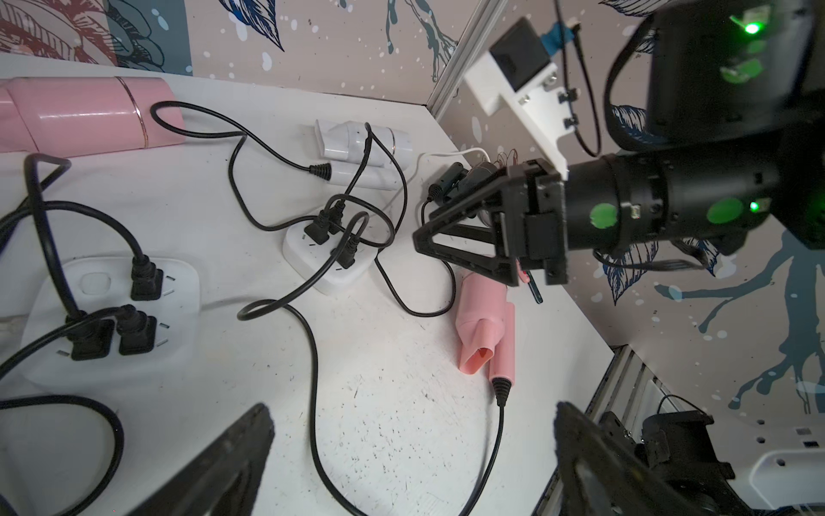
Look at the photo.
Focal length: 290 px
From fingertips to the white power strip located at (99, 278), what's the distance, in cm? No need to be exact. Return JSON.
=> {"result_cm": 28}
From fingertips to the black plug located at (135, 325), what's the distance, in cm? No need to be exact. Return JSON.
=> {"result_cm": 22}
